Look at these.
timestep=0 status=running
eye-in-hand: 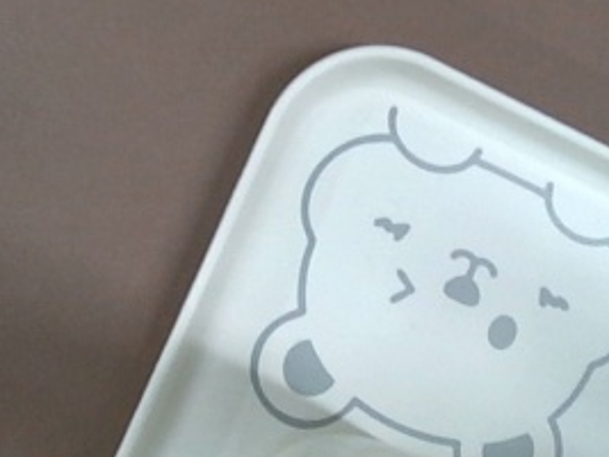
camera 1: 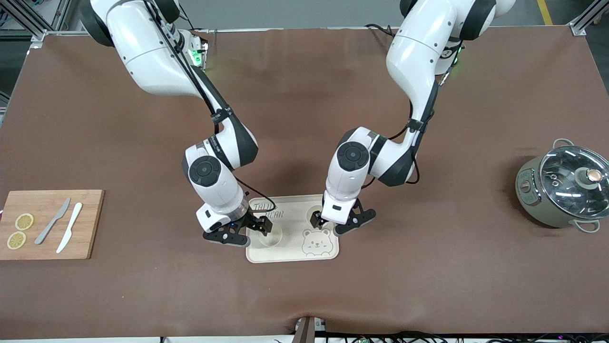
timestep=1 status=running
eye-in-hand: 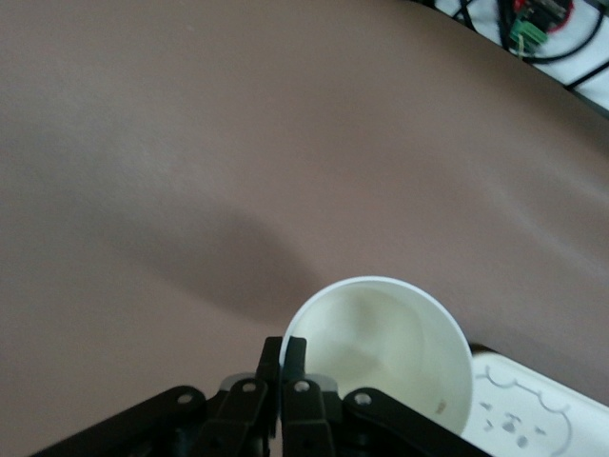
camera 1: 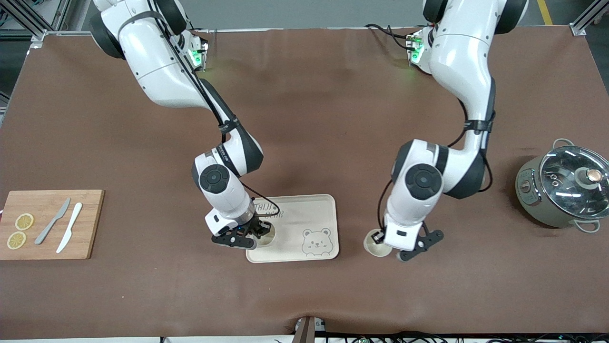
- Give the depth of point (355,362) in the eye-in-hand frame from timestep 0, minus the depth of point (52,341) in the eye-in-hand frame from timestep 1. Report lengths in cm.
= -4.7
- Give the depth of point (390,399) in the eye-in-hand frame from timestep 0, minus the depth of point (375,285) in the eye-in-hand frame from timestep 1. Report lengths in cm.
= 5.7
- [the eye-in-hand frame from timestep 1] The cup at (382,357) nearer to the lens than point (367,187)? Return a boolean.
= True
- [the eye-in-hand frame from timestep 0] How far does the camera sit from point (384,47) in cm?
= 23.4
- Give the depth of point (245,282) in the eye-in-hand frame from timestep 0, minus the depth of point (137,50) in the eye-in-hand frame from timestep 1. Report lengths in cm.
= -5.8
